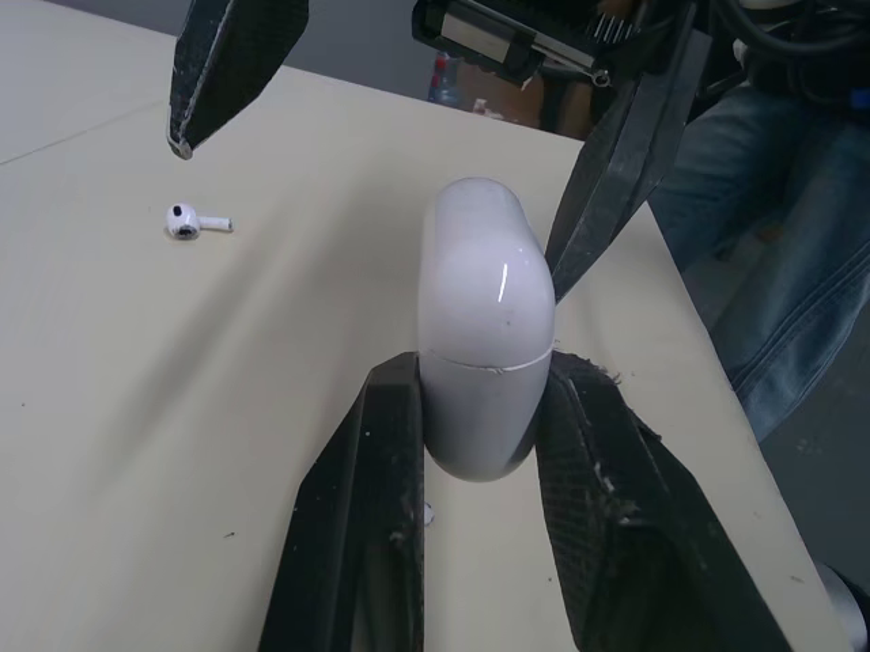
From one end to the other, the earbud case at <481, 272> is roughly 0.051 m.
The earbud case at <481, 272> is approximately 0.020 m in width.
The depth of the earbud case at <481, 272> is 0.072 m.
